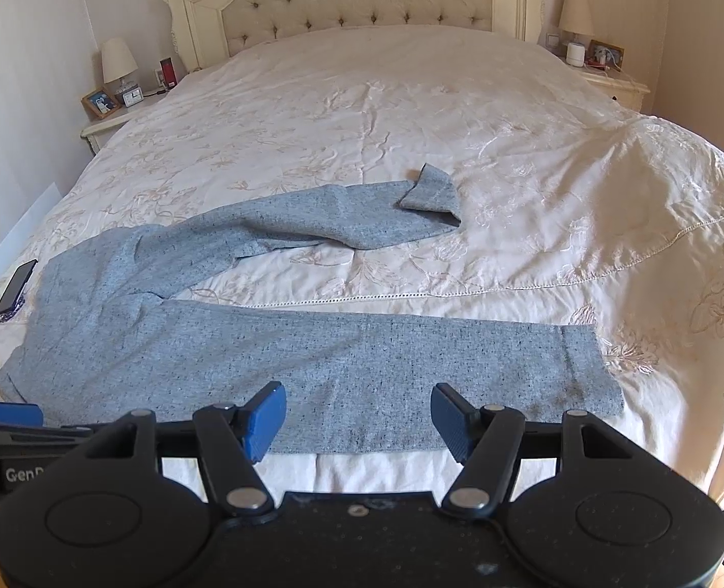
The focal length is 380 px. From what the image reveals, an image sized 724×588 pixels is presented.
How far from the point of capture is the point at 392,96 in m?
0.997

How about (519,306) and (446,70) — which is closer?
(519,306)

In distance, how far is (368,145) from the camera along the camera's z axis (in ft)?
2.537

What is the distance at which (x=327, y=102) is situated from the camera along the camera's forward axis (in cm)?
99.2

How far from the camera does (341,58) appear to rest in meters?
1.299

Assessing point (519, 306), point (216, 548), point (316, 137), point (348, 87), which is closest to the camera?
point (216, 548)

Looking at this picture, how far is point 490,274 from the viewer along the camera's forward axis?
0.504 m

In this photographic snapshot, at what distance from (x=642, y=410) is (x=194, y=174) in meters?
0.911

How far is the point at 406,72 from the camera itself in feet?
3.774

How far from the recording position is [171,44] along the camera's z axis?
5.216 feet

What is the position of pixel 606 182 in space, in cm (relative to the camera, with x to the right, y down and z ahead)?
(44.7, -20.6, 57.2)

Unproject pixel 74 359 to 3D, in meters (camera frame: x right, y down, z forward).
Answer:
(-0.417, 0.093, 0.432)

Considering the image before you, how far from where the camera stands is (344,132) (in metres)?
0.829

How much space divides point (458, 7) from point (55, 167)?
218.7cm

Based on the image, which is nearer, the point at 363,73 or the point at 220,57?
the point at 363,73

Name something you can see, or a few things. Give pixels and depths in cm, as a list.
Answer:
- cream embroidered bedspread (402, 131): 80.8 cm

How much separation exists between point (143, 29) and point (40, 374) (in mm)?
2080

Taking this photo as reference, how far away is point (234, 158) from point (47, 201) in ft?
4.507
